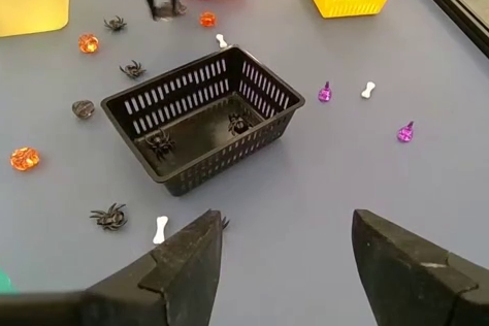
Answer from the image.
**Question:** Euclidean distance, fingertips → the white bone at (162, 221) in m?
**Answer:** Something like 0.203 m.

**Question:** How much space is there between your fingertips and the dark trinket at (132, 69) in m?
**Answer:** I estimate 0.365 m.

**Question:** What's the along-axis gap between the gripper tips and the black spider at (111, 221) in m?
**Answer:** About 0.158 m, forward only.

**Question:** Would lining up on the black basket at (183, 103) mean heading right? Write 1 for yes and 0 for no.
**Answer:** 0

**Question:** how much do we shift the wrist sideways to center the fingers on the black spider at (111, 221)
(in m)
**Answer:** Roughly 0.135 m to the left.

